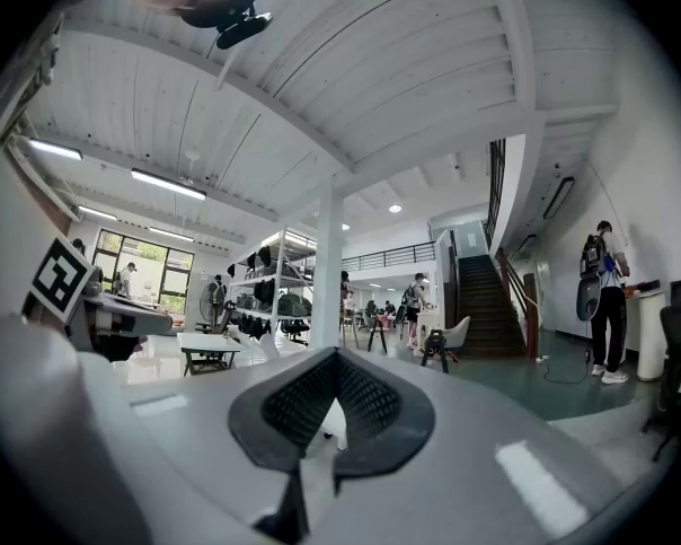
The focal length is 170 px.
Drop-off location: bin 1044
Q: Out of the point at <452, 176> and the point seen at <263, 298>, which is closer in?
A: The point seen at <263, 298> is the nearer one.
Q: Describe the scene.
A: A wide, fisheye view shows a bright, high-ceilinged indoor space with white walls, a dark staircase and a rack holding dark items. Several people wearing backpacks are standing around the room. A dark gripper with two textured fingers is in the foreground.
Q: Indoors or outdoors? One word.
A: Indoors
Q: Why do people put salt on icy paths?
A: Salt lowers the freezing point of water, which helps the ice melt.
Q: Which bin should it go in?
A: It should go in bin 1044.
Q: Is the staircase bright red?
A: No, it's dark.
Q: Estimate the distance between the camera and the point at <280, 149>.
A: I'd say 5.4 ft.
